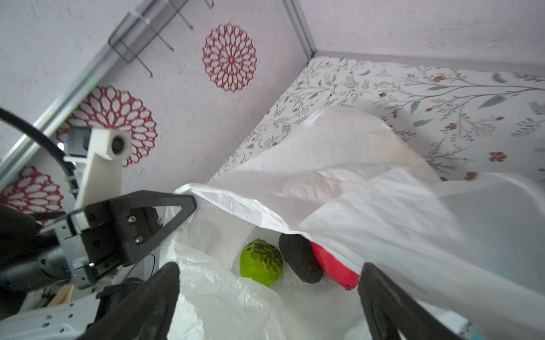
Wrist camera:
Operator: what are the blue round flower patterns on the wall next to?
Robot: The round flower patterns are red, not blue, and they're next to a metal rail with hooks.
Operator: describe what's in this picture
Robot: A black gripper is at the edge of a crumpled white sheet or bag, with a green, a dark brown and a red fruit-like item inside, beside a floral-print surface and a wall with red flower patterns.
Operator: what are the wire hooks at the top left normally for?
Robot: They're normally used for hanging things up.
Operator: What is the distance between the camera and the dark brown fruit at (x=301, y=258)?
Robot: About 29.2 cm
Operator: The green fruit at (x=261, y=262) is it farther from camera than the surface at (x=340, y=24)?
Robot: No
